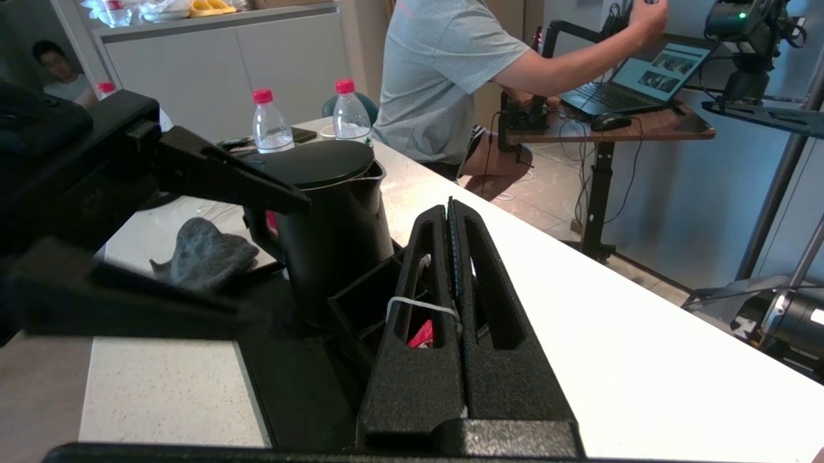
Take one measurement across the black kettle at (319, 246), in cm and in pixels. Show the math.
Real span: about 21.0 cm
Edges: (310, 143), (327, 326)
Span in pixels = sqrt((327 - 310)^2 + (326 - 143)^2) = 184 px
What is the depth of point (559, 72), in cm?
97.3
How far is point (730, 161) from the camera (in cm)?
132.0
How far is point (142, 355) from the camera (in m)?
0.489
